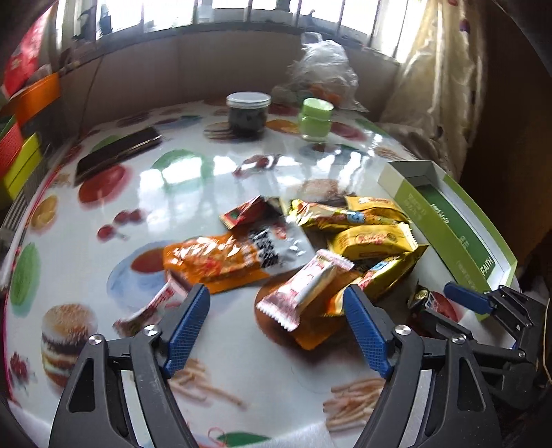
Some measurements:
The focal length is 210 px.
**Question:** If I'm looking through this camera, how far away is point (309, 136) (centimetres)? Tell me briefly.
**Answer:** The depth of point (309, 136) is 32.2 centimetres.

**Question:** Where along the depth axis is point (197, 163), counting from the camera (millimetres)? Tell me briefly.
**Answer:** Point (197, 163) appears at a camera distance of 257 millimetres.

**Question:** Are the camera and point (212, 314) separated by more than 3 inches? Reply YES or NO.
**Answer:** YES

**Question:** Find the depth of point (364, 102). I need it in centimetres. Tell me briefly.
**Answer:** In camera coordinates, point (364, 102) has a depth of 61.3 centimetres.

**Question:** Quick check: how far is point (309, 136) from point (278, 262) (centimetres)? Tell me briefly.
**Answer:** Taking depth into account, point (309, 136) and point (278, 262) are 24.4 centimetres apart.

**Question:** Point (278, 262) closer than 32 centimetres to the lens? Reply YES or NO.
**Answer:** YES

